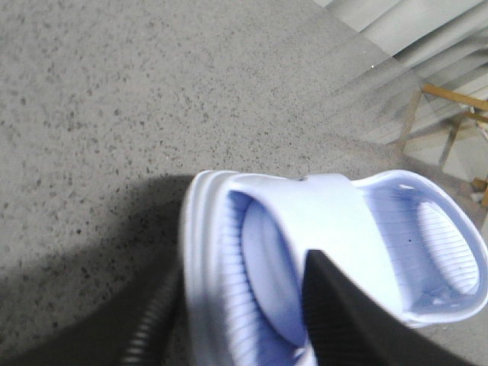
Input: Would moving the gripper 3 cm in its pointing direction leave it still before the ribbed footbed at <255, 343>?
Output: nope
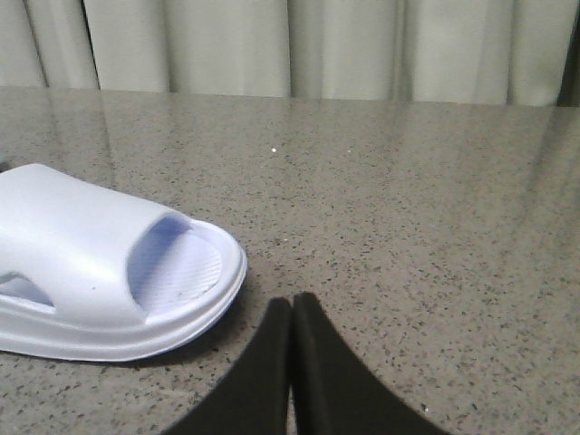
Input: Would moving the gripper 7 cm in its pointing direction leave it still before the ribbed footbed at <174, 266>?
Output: yep
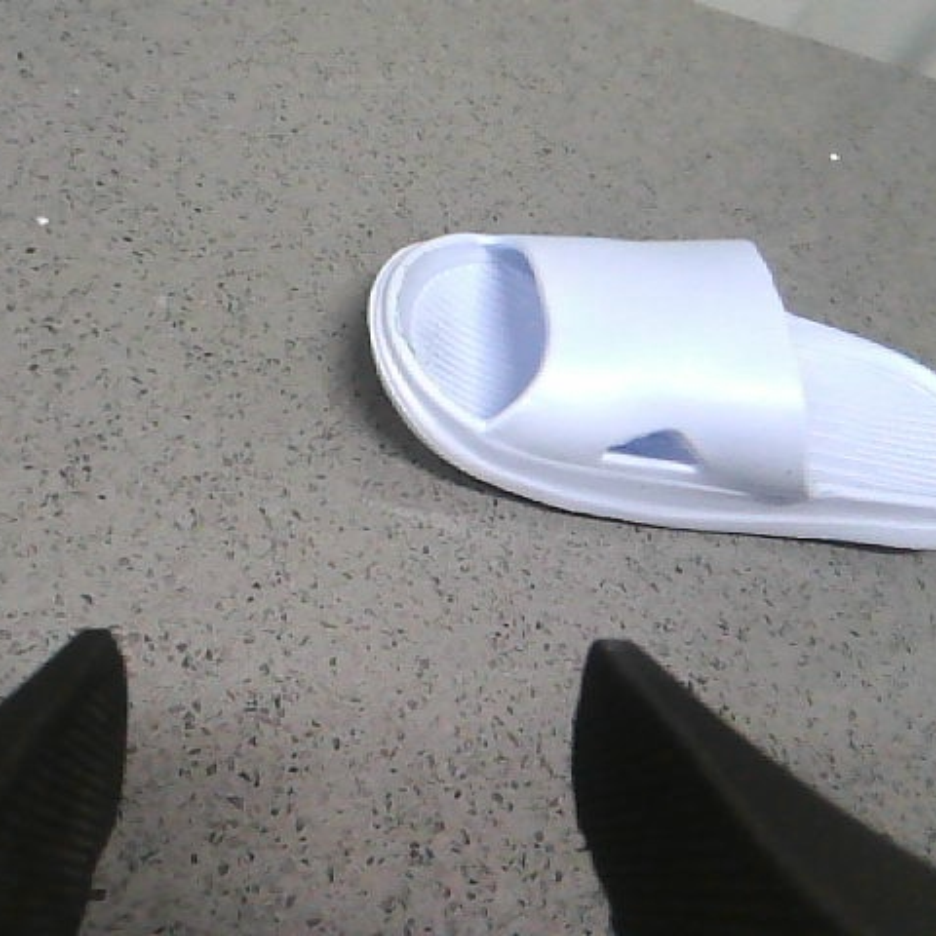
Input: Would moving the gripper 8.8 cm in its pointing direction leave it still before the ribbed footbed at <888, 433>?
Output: yep
